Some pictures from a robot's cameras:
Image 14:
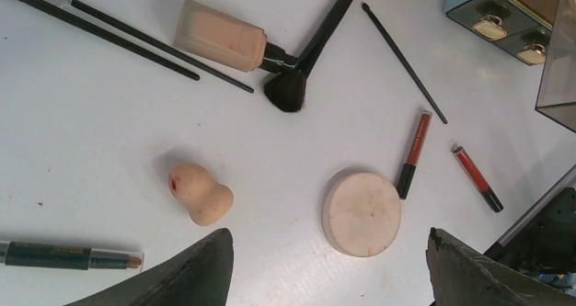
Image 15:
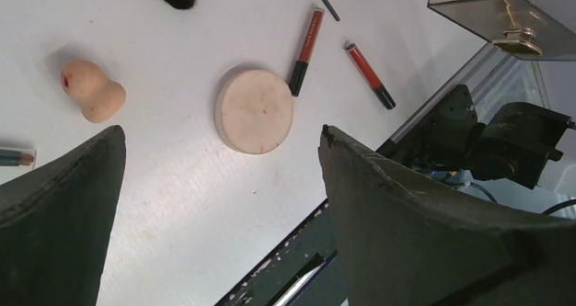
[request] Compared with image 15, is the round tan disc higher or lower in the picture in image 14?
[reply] Lower.
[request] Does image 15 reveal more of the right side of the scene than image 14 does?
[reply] Yes.
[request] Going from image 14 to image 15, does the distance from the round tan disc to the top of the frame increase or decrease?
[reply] Decrease.
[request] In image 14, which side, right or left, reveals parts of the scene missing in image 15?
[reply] Left.
